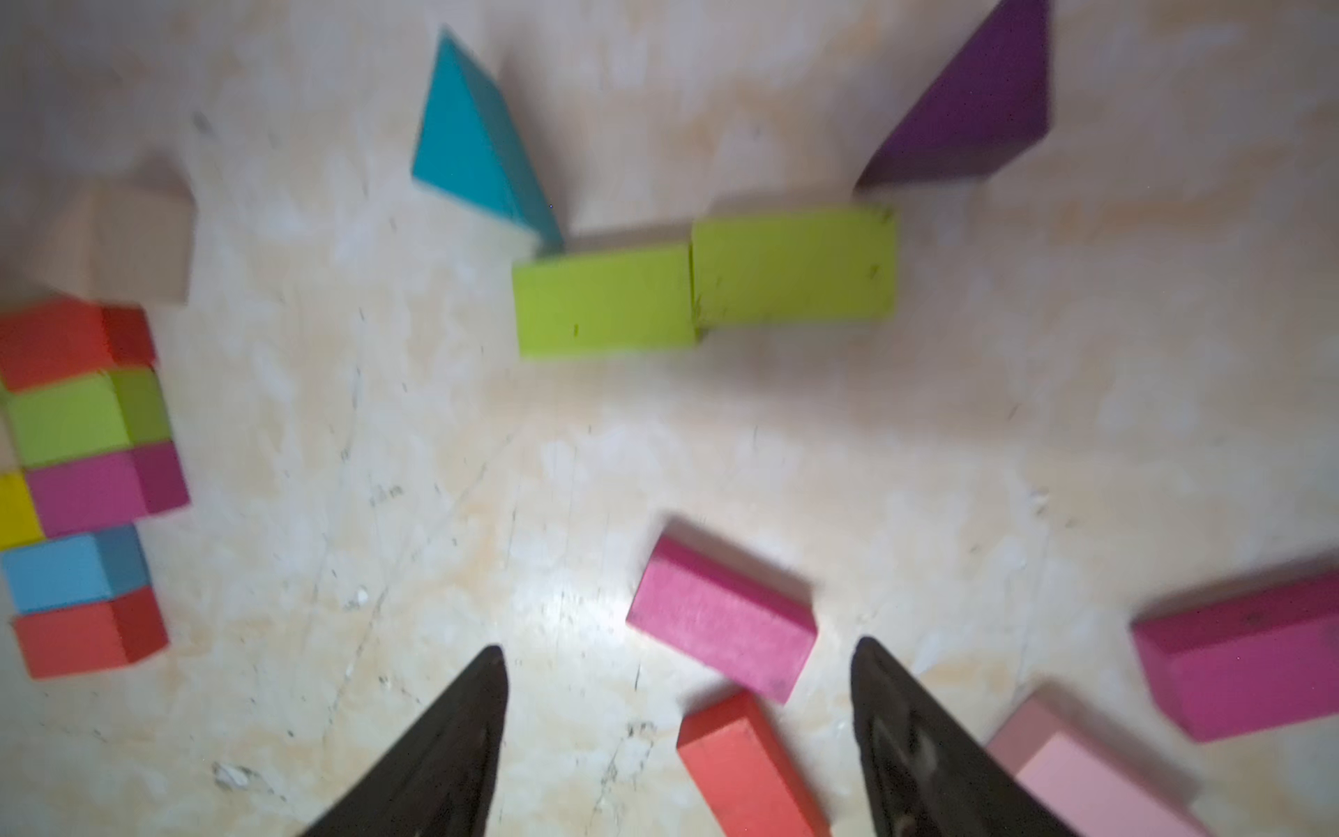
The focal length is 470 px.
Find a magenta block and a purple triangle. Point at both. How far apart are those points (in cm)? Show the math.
Magenta block: pixel (708, 612), depth ≈ 16.0 cm
Purple triangle: pixel (978, 117), depth ≈ 11.8 cm
Difference in the image plane ≈ 14.7 cm
Depth difference = 16.0 - 11.8 = 4.2 cm
Total distance = sqrt(difference in the image plane^2 + depth difference^2) = sqrt(14.7^2 + 4.2^2) = 15.3 cm
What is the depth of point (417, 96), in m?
0.171
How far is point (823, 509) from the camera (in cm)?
16.4
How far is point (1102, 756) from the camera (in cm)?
14.8
